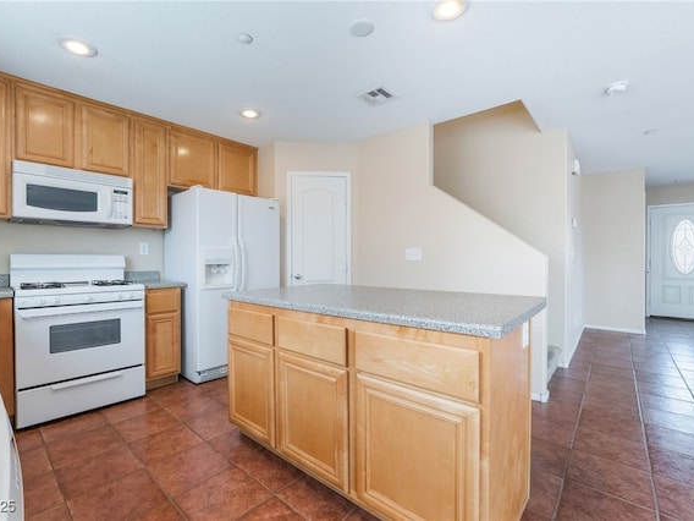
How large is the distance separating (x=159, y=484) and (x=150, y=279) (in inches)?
82.3

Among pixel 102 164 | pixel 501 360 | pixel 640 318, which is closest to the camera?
pixel 501 360

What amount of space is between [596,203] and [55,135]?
670 centimetres

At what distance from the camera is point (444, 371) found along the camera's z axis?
4.03ft

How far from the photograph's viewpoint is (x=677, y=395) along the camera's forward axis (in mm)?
2899

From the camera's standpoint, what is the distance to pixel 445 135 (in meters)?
4.21

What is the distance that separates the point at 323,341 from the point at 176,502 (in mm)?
1025

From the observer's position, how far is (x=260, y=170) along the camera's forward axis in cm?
404

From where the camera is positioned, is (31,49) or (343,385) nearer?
(343,385)

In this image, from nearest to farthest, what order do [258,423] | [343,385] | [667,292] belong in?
[343,385] → [258,423] → [667,292]

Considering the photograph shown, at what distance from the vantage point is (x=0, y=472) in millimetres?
449

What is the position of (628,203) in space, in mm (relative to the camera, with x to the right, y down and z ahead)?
(4108, -830, 5252)

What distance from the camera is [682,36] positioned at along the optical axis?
2052mm

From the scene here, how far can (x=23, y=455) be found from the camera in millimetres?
1956

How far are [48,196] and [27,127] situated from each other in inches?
19.9

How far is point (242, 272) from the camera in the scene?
131 inches

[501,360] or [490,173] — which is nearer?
[501,360]

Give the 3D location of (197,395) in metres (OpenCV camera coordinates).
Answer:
(-1.23, 1.11, 2.85)

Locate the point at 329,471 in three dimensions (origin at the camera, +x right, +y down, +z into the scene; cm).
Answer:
(-8, 95, 158)

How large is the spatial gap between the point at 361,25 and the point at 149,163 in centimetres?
225

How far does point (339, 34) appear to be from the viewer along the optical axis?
2.01 metres

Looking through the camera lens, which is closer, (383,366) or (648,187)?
(383,366)

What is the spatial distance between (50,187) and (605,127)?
4.82 m
